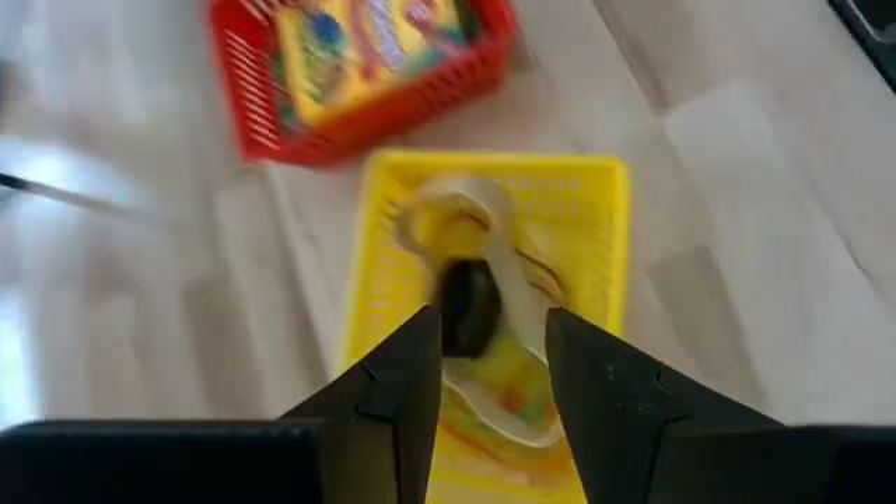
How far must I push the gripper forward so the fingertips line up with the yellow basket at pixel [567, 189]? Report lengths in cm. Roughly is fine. 10 centimetres.
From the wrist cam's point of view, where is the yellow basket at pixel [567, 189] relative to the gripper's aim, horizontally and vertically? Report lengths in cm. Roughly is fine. 4 centimetres right, 1 centimetre up.
